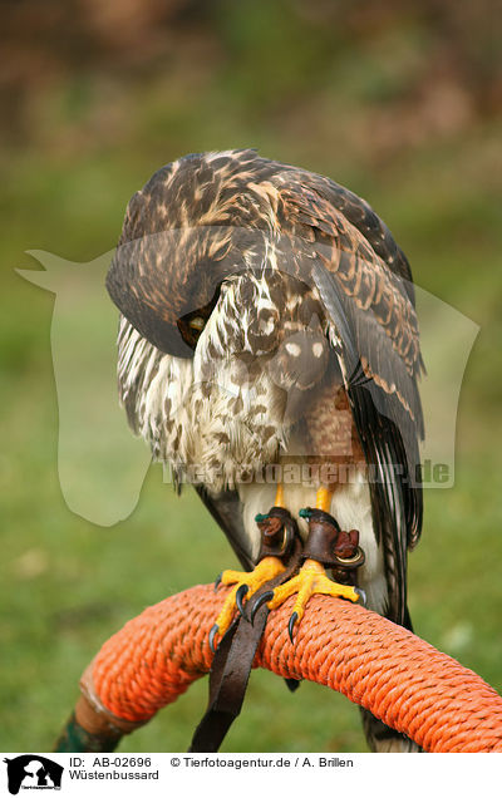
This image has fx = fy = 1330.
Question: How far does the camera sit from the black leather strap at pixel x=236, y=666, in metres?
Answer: 0.866

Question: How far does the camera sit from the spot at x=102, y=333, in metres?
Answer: 0.947

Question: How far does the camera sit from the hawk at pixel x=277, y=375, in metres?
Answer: 0.892

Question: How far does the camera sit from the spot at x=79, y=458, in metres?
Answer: 0.940

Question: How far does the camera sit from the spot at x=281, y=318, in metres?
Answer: 0.884

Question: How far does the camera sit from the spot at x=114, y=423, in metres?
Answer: 0.963

